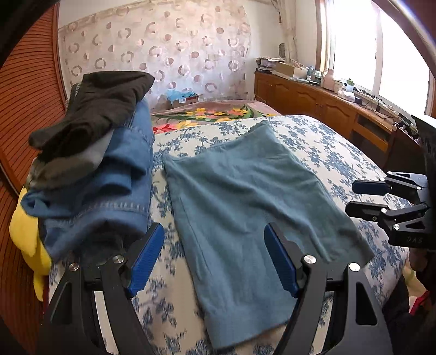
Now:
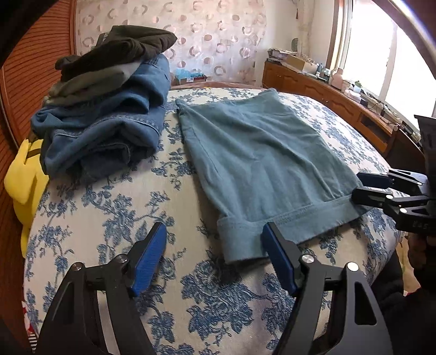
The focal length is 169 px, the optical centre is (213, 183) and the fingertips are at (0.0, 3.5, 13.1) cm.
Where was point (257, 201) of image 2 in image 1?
[248, 286]
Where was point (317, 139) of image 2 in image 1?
[315, 187]
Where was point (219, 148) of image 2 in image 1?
[209, 222]
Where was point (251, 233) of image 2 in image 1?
[242, 318]
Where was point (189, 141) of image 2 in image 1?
[178, 219]
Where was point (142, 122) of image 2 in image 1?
[126, 209]
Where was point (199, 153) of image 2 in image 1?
[189, 237]
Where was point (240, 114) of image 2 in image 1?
[231, 167]
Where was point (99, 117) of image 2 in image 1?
[84, 204]
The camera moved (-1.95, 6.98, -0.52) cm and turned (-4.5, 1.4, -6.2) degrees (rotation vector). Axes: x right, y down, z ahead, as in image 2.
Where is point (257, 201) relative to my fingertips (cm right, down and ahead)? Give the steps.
Match in image 1: (248, 286)
Lens distortion: too large to triangulate
Depth by eye: about 14.3 cm
Right of the camera: about 3.9 cm
Down from the camera: about 1.5 cm
From the fingertips = (right, down, depth) - fingertips = (3.9, 1.5, 14.3) - (0.0, 3.5, 13.1) = (3.9, -2.0, 1.2) cm
Is that point where the fingertips would close? no
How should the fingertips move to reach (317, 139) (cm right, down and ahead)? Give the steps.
Match in image 1: (315, 187)
Lens distortion: too large to triangulate
Depth by eye: about 20.9 cm
Right of the camera: about 15.4 cm
Down from the camera: about -6.5 cm
From the fingertips = (right, down, depth) - fingertips = (15.4, -6.5, 20.9) - (0.0, 3.5, 13.1) = (15.4, -10.0, 7.8) cm
Is that point where the fingertips would close? no
